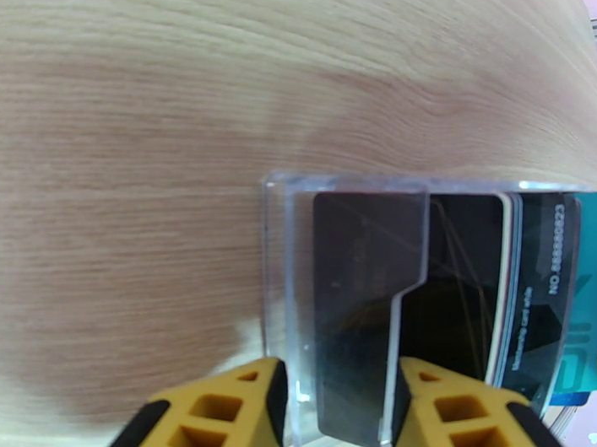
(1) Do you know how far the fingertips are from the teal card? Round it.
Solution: Distance from the claw tips to the teal card is estimated at 4 in.
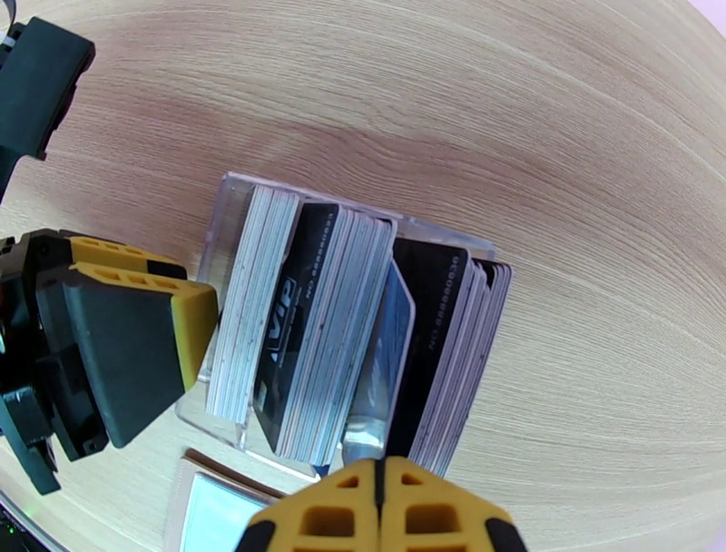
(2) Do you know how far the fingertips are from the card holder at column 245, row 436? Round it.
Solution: Distance from the claw tips to the card holder at column 245, row 436 is estimated at 5 in.
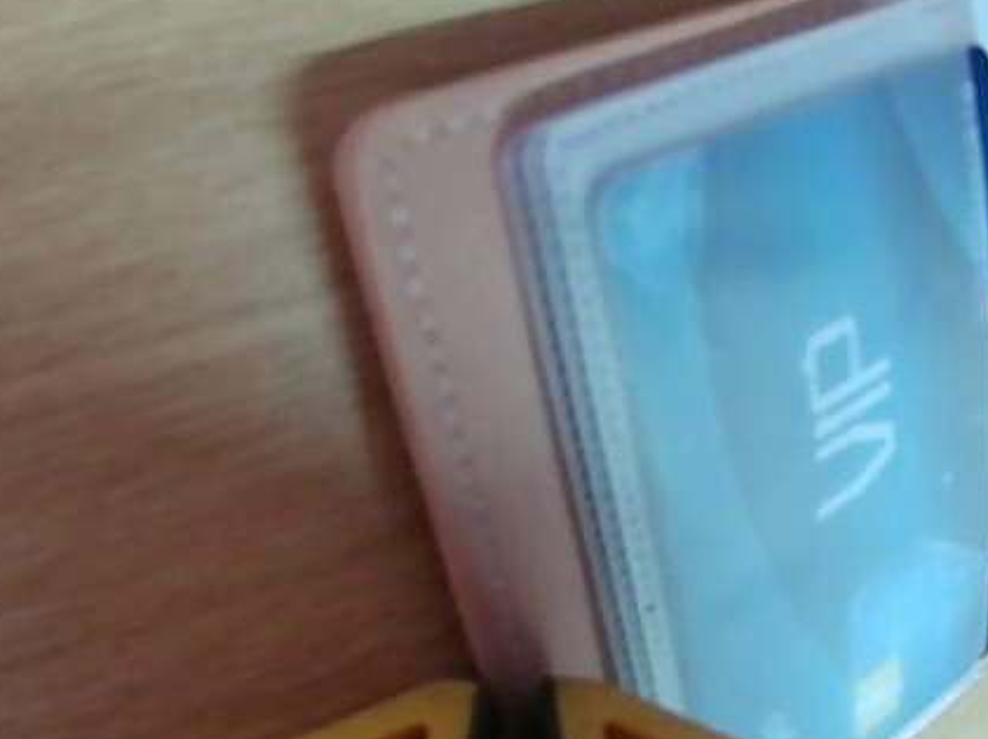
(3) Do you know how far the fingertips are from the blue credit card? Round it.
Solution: Distance from the claw tips to the blue credit card is estimated at 2 in.
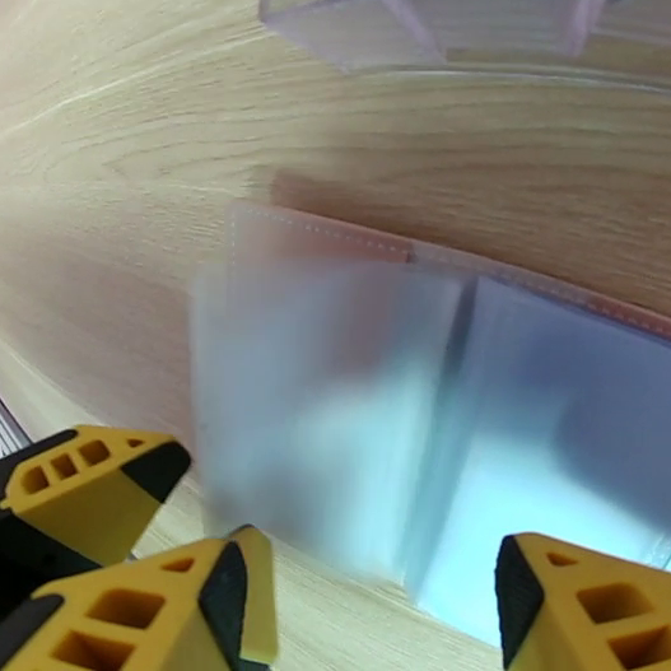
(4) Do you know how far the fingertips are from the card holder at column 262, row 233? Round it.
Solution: Distance from the claw tips to the card holder at column 262, row 233 is estimated at 4 in.
